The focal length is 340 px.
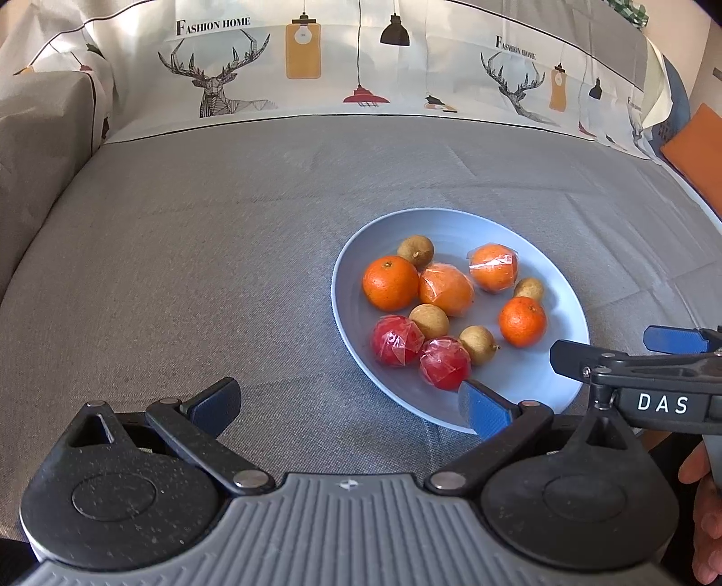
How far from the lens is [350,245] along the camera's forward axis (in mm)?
241

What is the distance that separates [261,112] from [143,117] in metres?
0.210

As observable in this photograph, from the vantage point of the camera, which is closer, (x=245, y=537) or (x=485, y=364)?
(x=245, y=537)

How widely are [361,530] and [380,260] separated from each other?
19.1cm

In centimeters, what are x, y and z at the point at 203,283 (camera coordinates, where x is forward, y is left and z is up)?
(23.8, 11.3, 1.3)

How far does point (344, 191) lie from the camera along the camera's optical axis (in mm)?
330

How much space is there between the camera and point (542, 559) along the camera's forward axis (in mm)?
35

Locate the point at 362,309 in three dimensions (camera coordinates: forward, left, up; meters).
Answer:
(0.226, -0.007, -0.006)

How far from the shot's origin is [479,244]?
28.2cm

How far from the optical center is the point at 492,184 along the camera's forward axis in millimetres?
375

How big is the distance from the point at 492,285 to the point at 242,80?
504 mm

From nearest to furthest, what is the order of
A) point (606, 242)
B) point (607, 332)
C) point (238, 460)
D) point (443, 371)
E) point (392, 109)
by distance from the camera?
point (238, 460) < point (443, 371) < point (607, 332) < point (606, 242) < point (392, 109)

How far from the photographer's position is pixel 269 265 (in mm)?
257

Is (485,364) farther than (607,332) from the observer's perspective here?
No

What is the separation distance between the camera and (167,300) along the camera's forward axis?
0.223 meters

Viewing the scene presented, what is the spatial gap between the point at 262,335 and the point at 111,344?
0.114m

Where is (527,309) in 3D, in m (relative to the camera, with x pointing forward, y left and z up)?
(0.213, -0.122, -0.006)

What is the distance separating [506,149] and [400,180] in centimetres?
23.7

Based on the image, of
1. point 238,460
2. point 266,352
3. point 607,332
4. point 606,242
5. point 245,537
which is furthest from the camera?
point 606,242

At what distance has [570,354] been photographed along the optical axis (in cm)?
14.4

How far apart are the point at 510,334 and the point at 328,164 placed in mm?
268

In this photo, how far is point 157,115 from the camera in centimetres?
42.1

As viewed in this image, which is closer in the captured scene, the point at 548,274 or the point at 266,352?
the point at 266,352
